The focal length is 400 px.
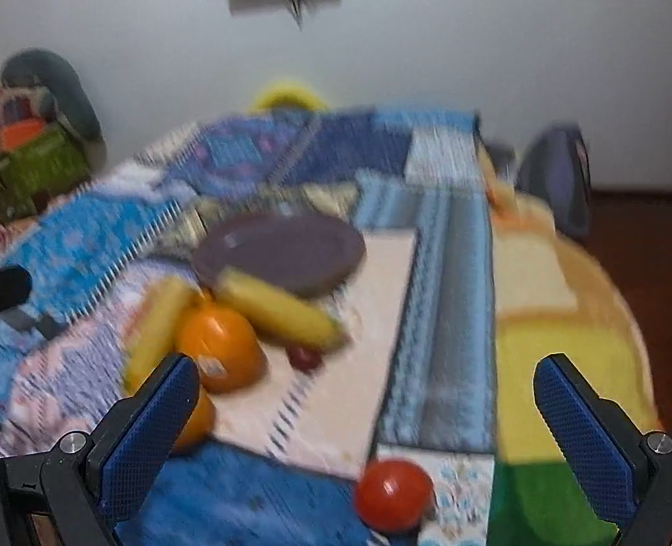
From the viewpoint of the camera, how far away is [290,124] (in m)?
0.753

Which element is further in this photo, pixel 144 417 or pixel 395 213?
pixel 395 213

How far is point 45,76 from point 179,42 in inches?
24.90

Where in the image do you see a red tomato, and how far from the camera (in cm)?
(392,491), 20.2 cm

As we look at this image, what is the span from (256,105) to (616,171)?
1635mm

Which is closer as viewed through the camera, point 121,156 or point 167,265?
point 167,265

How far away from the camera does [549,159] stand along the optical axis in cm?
128.5

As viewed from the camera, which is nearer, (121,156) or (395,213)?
(395,213)

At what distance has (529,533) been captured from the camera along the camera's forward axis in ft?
0.631

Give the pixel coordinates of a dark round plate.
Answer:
(281, 249)

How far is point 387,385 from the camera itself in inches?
12.07

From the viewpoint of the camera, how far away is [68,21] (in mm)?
1183

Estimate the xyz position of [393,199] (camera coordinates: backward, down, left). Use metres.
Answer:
(-0.550, -0.103, -0.081)

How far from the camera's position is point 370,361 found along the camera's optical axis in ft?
1.079

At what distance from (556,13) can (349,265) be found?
143.9 cm

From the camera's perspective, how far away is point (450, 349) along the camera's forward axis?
32.6 cm

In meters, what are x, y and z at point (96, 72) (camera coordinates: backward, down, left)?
(-1.343, -0.845, 1.072)

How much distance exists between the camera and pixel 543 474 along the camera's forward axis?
0.732 feet

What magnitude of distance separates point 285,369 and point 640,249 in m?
1.641
